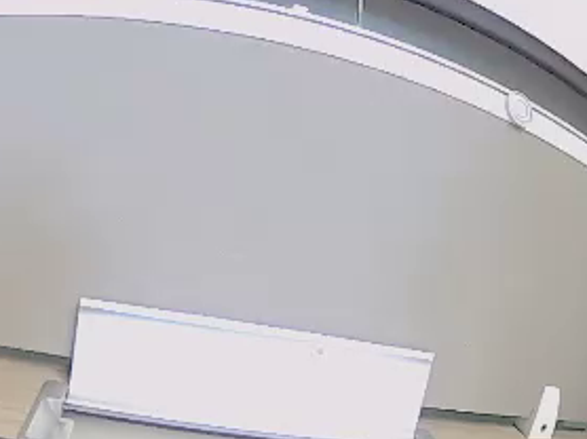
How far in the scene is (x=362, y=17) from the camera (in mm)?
540

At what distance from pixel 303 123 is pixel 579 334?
1.293 feet

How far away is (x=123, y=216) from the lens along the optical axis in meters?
0.463

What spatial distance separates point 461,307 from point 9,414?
40.1 centimetres

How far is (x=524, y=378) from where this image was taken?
56.0 cm

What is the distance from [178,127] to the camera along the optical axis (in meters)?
0.461

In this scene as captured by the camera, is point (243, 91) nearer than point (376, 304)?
Yes

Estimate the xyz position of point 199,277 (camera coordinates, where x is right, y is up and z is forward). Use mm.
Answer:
(-76, -48, 481)

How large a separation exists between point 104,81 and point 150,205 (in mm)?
111

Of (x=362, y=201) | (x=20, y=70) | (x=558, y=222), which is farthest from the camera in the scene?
(x=558, y=222)

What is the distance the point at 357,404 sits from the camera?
50.8 cm

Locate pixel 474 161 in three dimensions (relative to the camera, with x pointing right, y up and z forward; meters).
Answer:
(0.173, 0.062, 0.512)

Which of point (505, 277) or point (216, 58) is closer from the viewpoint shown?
point (216, 58)

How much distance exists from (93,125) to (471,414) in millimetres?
473

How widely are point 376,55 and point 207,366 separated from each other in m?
0.305

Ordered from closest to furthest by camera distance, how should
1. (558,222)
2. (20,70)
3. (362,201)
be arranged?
(20,70) → (362,201) → (558,222)

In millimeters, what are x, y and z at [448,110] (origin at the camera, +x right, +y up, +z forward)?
(148, 106, 501)

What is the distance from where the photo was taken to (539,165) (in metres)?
0.528

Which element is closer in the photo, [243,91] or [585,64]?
[243,91]

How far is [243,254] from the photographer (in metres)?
0.485

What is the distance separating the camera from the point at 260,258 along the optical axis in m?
0.488

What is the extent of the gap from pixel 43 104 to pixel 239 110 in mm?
156

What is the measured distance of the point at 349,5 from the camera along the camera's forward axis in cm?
53.7
